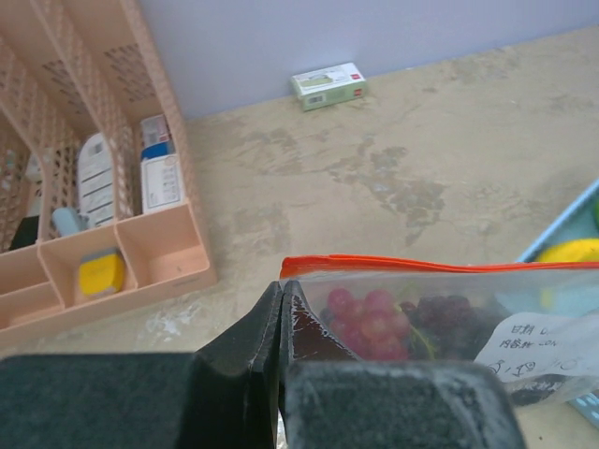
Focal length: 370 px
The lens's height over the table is 41.0 cm.
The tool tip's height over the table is 27.2 cm.
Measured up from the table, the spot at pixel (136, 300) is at 2.0 cm.
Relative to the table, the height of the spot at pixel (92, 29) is 16.6 cm.
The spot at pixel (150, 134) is 2.3 cm above the table.
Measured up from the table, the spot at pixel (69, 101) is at 7.9 cm.
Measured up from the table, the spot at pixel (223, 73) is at 6.0 cm.
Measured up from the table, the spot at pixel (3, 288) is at 5.4 cm.
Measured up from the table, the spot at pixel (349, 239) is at 0.0 cm.
